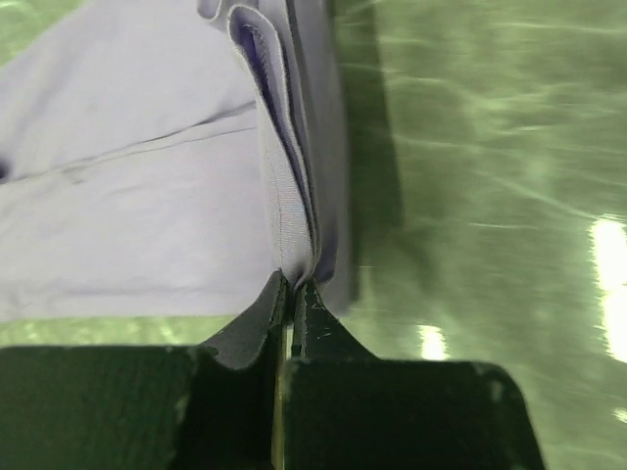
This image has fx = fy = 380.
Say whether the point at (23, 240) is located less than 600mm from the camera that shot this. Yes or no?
yes

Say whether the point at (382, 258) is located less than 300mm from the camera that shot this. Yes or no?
yes

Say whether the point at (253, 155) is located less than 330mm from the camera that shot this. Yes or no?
yes

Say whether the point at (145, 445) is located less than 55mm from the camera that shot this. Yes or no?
yes

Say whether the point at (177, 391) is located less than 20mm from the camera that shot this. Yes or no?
no

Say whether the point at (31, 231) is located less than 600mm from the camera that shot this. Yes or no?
yes

